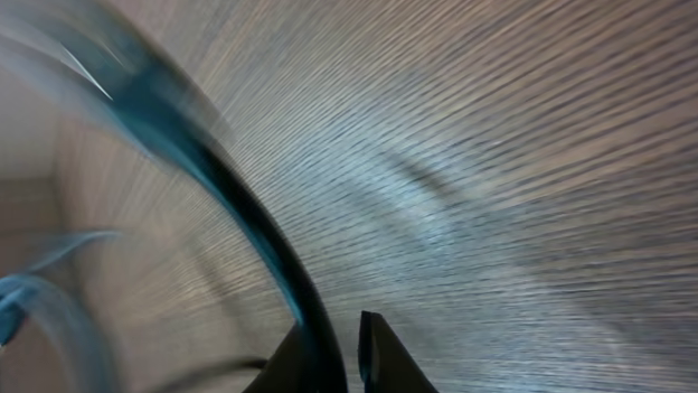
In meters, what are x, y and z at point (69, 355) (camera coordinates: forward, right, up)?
(0.684, -0.539, -0.306)

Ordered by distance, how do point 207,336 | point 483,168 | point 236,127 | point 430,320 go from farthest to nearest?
point 207,336 > point 236,127 > point 430,320 > point 483,168

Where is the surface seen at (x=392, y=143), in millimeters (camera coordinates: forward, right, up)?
(143, 17, 21)

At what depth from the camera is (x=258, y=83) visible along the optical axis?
19.8 centimetres

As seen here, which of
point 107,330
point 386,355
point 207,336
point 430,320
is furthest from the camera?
point 107,330

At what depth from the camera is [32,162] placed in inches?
28.50

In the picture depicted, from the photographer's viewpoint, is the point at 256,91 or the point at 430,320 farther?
the point at 256,91

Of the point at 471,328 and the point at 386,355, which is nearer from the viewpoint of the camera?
the point at 386,355

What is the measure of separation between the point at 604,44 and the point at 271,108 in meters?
0.148

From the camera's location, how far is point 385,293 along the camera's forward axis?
0.516 ft

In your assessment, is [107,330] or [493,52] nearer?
[493,52]

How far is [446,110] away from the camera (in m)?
0.125

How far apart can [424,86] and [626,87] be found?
59mm

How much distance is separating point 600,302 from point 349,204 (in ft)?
0.319

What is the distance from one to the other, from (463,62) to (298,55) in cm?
8.6

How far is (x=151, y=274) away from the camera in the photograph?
38.2 centimetres

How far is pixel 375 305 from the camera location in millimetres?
162

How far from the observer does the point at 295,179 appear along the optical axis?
0.618 feet

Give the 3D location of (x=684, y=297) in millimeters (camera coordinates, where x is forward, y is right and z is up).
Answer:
(90, 83, -25)

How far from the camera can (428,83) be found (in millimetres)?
129

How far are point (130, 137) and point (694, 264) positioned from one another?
42.5cm

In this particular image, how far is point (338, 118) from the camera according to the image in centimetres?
16.1
